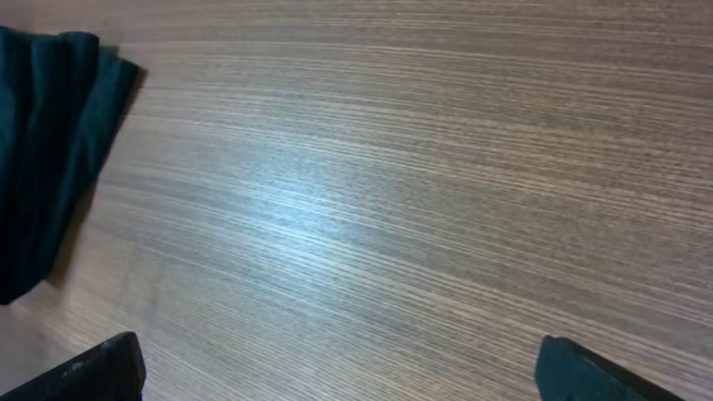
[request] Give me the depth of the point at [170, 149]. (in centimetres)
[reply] 34.0
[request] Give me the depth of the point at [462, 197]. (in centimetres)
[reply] 23.5
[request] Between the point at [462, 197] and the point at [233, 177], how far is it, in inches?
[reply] 6.6
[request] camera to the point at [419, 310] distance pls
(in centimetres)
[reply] 23.1
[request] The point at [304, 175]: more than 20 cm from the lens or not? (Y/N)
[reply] Y
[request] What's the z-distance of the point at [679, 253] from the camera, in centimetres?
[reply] 19.1
